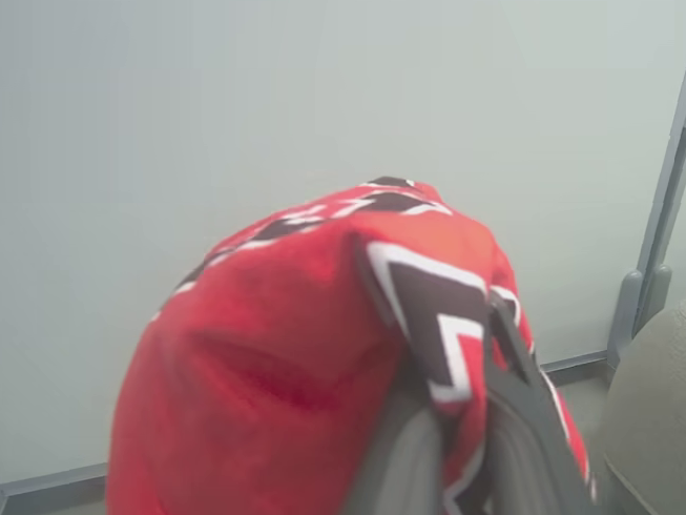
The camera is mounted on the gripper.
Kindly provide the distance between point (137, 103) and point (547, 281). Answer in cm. Estimated: 59.0 centimeters.
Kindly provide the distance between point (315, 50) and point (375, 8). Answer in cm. Estimated: 7.9 centimeters.
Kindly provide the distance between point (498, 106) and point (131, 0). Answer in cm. Estimated: 39.9 centimeters.
